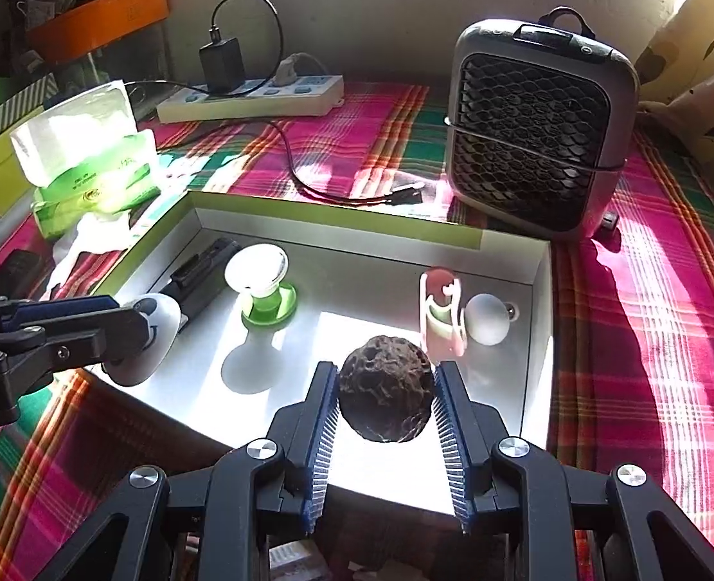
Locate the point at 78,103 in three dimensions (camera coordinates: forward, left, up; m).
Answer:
(0.268, 0.261, 0.167)

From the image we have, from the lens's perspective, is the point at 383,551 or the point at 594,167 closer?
the point at 383,551

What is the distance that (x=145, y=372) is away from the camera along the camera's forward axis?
13.7 cm

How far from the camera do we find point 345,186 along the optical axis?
0.30 m

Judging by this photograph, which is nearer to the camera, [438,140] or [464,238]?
[464,238]

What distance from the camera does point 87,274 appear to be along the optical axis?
265 mm

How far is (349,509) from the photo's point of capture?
14.6 centimetres

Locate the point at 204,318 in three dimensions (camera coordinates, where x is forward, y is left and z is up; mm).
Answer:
(222, 91, -17)

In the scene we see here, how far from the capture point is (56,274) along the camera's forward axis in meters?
0.26

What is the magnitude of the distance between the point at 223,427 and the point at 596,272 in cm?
23.5

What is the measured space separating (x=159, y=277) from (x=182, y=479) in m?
0.20

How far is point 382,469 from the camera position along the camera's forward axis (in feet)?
0.52

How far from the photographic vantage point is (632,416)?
155 millimetres

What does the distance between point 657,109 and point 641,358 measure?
1.105 feet

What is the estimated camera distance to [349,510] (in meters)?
0.15

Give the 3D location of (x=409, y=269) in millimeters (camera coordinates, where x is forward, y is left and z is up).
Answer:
(232, -31, 12)

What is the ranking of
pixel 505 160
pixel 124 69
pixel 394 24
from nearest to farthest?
1. pixel 505 160
2. pixel 394 24
3. pixel 124 69

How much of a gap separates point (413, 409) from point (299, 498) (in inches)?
1.66

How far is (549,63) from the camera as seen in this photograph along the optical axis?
0.540 feet

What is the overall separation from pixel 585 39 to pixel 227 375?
26.5 centimetres

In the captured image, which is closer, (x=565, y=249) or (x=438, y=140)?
(x=565, y=249)

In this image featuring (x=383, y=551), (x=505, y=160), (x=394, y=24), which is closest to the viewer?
(x=383, y=551)

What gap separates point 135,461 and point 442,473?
0.15 m
